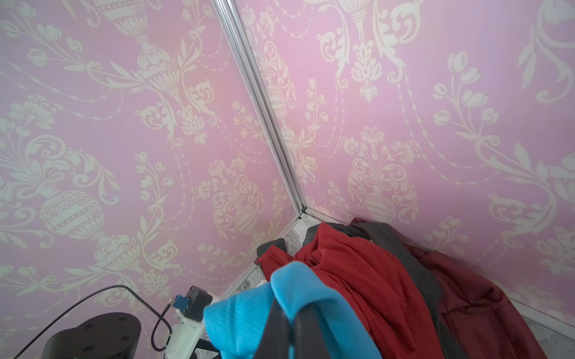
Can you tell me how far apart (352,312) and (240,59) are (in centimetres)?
58.7

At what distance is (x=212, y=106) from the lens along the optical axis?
52.7 cm

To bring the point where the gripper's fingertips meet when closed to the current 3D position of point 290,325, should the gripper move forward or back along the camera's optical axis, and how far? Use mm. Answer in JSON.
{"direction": "back", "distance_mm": 25}

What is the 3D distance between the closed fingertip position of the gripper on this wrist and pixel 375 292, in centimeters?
30.8

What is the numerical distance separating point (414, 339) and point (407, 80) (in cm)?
37.9

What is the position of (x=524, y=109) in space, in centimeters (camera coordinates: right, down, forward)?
(28.9, -7.5, 24.7)

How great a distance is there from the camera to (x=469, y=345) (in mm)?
334

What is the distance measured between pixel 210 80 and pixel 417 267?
2.037ft

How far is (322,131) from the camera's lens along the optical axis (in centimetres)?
51.6

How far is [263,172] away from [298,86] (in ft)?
0.96

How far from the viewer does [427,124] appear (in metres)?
0.34

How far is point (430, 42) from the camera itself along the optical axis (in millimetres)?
275

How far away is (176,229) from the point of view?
1.729 ft

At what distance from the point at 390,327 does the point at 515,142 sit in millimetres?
299

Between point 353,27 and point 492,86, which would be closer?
point 492,86

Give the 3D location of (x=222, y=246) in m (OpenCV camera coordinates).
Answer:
(-0.207, 0.208, 0.625)

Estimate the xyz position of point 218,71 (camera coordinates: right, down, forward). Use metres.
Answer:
(-0.182, -0.248, 0.519)

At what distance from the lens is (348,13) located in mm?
327

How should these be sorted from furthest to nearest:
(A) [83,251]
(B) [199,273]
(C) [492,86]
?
(B) [199,273]
(A) [83,251]
(C) [492,86]

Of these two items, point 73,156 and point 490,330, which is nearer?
point 490,330

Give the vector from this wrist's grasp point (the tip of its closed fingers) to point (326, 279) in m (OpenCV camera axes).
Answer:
(0.069, 0.126, 0.267)

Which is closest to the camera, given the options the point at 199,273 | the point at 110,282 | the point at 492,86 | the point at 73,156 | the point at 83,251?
the point at 492,86

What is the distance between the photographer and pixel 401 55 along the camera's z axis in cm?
30.7

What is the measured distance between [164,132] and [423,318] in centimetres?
60.9

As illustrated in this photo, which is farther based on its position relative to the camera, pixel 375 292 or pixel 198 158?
pixel 198 158

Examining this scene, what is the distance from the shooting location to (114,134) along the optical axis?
0.41m

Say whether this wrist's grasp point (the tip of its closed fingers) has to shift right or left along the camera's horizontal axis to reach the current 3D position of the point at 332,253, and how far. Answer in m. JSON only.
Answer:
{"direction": "right", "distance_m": 0.087}
